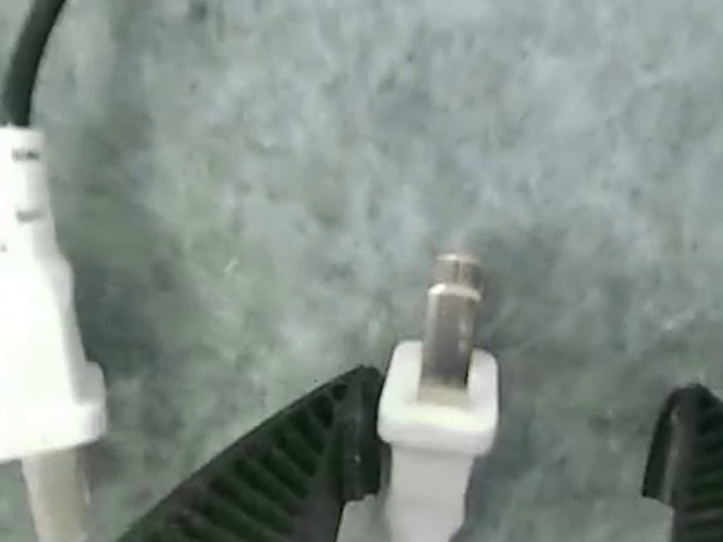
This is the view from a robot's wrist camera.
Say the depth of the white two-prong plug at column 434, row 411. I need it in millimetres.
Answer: 102 millimetres
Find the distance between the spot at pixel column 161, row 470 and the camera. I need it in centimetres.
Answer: 12.7 centimetres
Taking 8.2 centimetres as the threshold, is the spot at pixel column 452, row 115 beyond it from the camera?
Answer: yes
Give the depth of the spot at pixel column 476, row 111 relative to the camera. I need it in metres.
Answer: 0.118 metres
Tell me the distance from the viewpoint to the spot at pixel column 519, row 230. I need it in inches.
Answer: 4.7 inches
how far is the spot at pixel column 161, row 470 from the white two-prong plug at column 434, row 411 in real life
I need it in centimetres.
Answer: 4.8 centimetres
